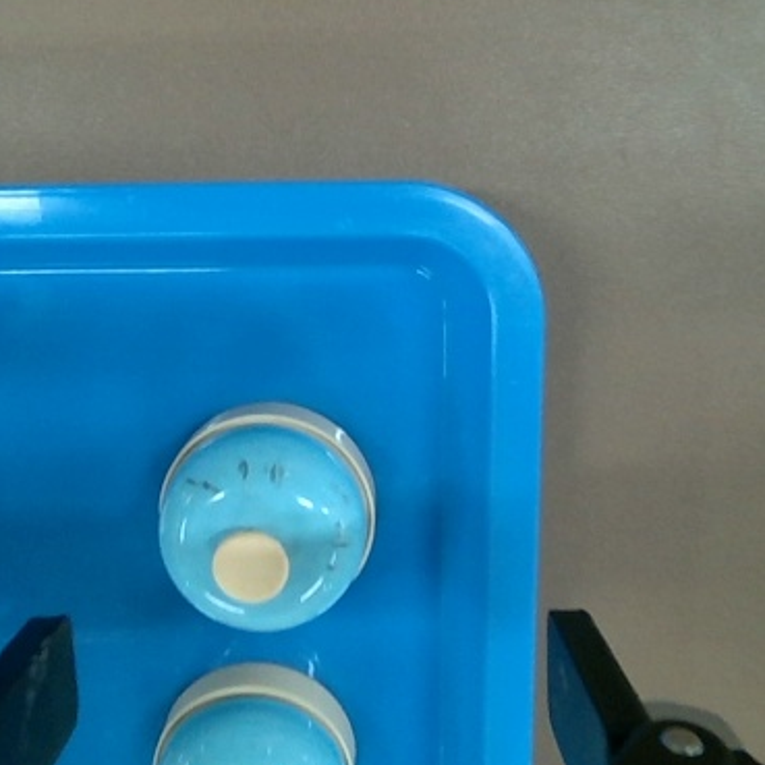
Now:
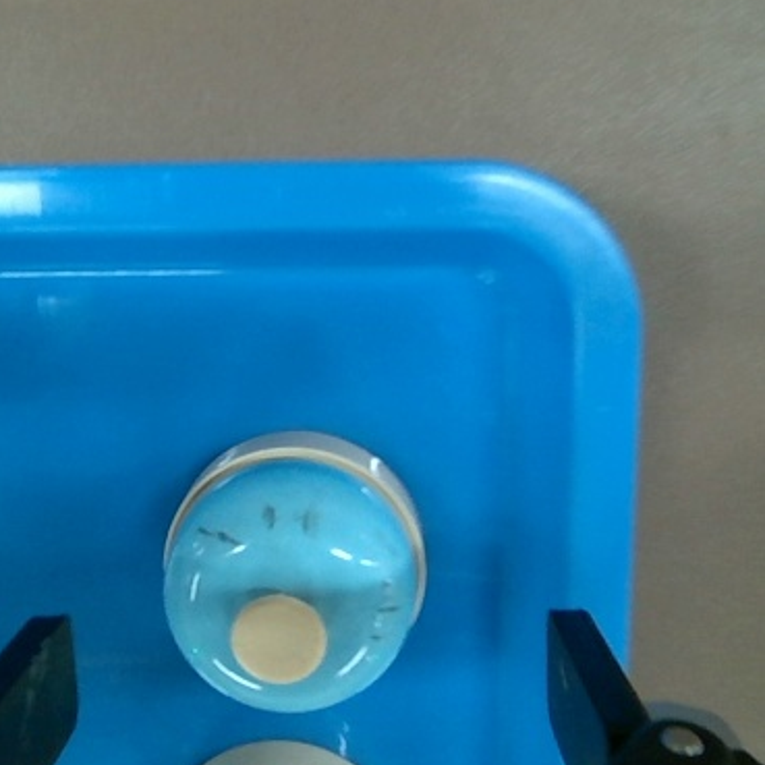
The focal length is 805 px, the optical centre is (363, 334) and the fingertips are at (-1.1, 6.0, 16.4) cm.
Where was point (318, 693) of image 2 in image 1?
[284, 614]
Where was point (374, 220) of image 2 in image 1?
[328, 230]
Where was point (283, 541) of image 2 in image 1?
[254, 489]
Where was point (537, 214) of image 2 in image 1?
[462, 225]
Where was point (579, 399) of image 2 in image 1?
[494, 375]
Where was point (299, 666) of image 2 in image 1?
[267, 589]
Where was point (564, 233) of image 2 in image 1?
[483, 240]
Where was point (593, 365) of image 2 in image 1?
[506, 348]
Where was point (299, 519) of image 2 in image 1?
[268, 471]
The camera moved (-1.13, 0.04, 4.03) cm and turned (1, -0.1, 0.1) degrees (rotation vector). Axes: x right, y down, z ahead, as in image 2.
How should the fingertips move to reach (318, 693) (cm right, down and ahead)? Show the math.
Same point in image 1: (284, 614)
Lens distortion: small
With the camera's turn undone = (284, 614) rotated by (-1, 0.1, -0.1) degrees = (285, 630)
Disparity in y = 630 − 693 = -63 px
Pixels from centre = 630 − 334 = 296 px
Depth = (focal length × move down − pixels from centre × move ahead) / disparity = (805 × 0.04 − 296 × 4.03) / (-63) = (32.2 − 1192.88) / (-63) = -1160.68 / (-63) = 18.4 cm
Right of the camera = (x − centre x) × depth / focal length = (318 − 363) × 18.4 / 805 = -1.0 cm
Down from the camera = (y − centre y) × depth / focal length = (693 − 334) × 18.4 / 805 = 8.2 cm
From the fingertips = (right, down, depth) − fingertips = (-1.0, 8.2, 18.4) − (-1.1, 6.0, 16.4) = (0.1, 2.2, 2.0) cm
Between the fingers? no
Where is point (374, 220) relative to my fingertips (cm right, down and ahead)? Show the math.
Same point in image 1: (328, 230)
Lens distortion: small
With the camera's turn undone = (328, 230) rotated by (-1, 0.1, -0.1) degrees = (329, 244)
Disparity in x = 329 − 374 = -45 px
Pixels from centre = 329 − 363 = -34 px
Depth = (focal length × move right − pixels from centre × move ahead) / disparity = (805 × (-1.13) − (-34) × 4.03) / (-45) = (-909.65 − (-137.02)) / (-45) = -772.63 / (-45) = 17.2 cm
Right of the camera = (x − centre x) × depth / focal length = (374 − 363) × 17.2 / 805 = 0.2 cm
Down from the camera = (y − centre y) × depth / focal length = (220 − 334) × 17.2 / 805 = -2.4 cm
From the fingertips = (right, down, depth) − fingertips = (0.2, -2.4, 17.2) − (-1.1, 6.0, 16.4) = (1.3, -8.4, 0.8) cm
Between the fingers? no
